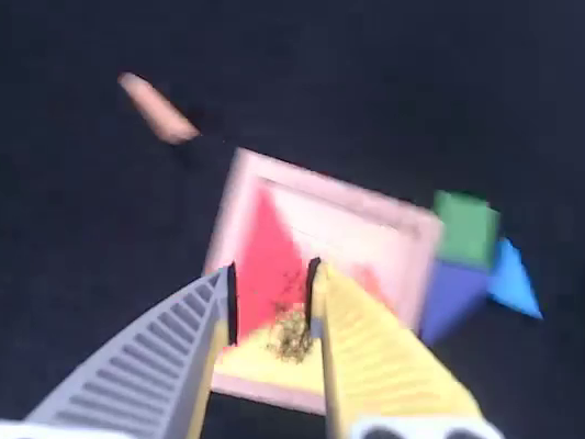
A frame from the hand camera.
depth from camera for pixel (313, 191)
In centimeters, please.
27.4
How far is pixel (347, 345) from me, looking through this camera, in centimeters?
10.4
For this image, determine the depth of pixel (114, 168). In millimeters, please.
242
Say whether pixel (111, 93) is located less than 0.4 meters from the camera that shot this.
Yep.
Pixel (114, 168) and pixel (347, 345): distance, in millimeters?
177
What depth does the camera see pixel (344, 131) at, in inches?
10.9
